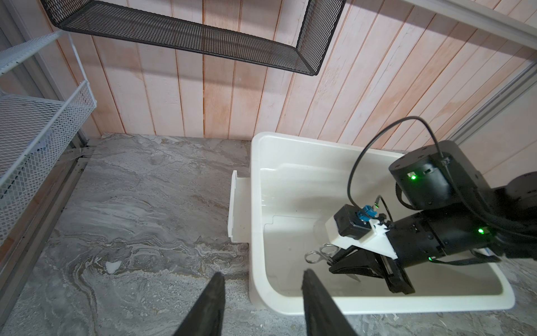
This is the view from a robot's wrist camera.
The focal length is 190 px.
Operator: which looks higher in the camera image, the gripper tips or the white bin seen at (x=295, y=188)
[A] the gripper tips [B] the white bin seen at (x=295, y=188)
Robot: [B] the white bin seen at (x=295, y=188)
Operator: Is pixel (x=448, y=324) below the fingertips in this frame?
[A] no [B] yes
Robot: [B] yes
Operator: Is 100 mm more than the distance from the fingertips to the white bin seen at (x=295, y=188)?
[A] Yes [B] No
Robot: [B] No
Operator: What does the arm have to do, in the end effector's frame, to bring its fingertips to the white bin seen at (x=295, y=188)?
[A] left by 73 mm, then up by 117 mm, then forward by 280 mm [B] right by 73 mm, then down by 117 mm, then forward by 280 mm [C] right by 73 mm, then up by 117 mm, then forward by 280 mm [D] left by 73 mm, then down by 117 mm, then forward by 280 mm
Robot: [B] right by 73 mm, then down by 117 mm, then forward by 280 mm
